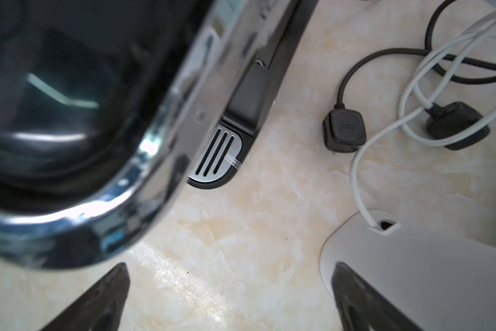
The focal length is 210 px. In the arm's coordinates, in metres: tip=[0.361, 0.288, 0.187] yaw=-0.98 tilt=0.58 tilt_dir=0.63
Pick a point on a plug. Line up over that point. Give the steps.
Plug: at (345, 134)
Going straight down, the gripper lands at: (234, 218)
Error right in the image ≈ 0.123 m
Error up in the image ≈ 0.094 m
Image right, in the arm's axes = (cos(yaw), sin(yaw)) = (cos(-0.98), sin(-0.98)) = (0.557, -0.830)
Image up, in the arm's axes = (-sin(yaw), cos(yaw)) = (0.830, 0.557)
Move = error right * image right + error up * image up = 0.123 * (0.557, -0.830) + 0.094 * (0.830, 0.557) = (0.147, -0.050) m
Target = tip + move = (0.361, 0.288) + (0.147, -0.050) = (0.508, 0.238) m
Length of the move = sqrt(0.147^2 + (-0.050)^2) = 0.155 m
Lined up already (within 0.02 m)? 0.155 >= 0.02, so no
